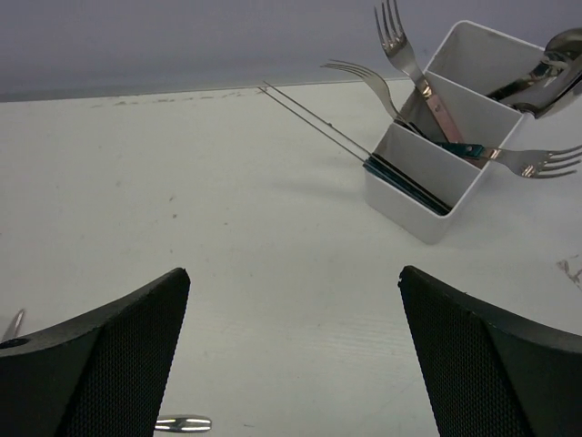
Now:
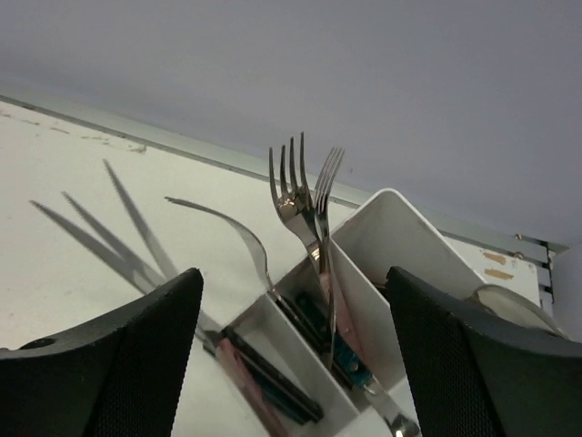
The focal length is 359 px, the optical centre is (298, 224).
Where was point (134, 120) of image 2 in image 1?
[250, 74]
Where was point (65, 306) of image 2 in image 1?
[257, 195]
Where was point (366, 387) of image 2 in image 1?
[482, 155]
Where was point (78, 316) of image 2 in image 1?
[267, 199]
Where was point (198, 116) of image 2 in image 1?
[296, 52]
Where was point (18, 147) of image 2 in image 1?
[187, 116]
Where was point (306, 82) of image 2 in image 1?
out of view
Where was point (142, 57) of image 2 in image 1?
[250, 19]
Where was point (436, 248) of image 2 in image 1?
[507, 47]
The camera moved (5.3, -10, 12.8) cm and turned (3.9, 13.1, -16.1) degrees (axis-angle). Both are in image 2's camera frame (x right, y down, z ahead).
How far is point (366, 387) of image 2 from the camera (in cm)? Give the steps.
In image 1: (482, 155)
Lens distortion: small
With the camera's turn undone = (482, 155) rotated by (-3.9, -13.1, 16.1) degrees = (395, 222)
Shift in y = 222 - 387 = -165 px
Pixels from centre = 222 - 224 = -2 px
Depth = (focal length · move down - pixels from centre · move ahead) / shift = (359 · (-10) - (-2) · 12.8) / (-165) = (-3590 - (-25.6)) / (-165) = -3564.4 / (-165) = 21.6 cm
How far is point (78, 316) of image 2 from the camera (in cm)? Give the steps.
In image 1: (267, 199)
Lens distortion: small
With the camera's turn undone = (267, 199) rotated by (-3.9, -13.1, 16.1) degrees = (188, 203)
Shift in y = 203 - 316 = -113 px
Pixels from centre = 203 - 224 = -21 px
Depth = (focal length · move down - pixels from centre · move ahead) / shift = (359 · (-10) - (-21) · 12.8) / (-113) = (-3590 - (-268.8)) / (-113) = -3321.2 / (-113) = 29.4 cm
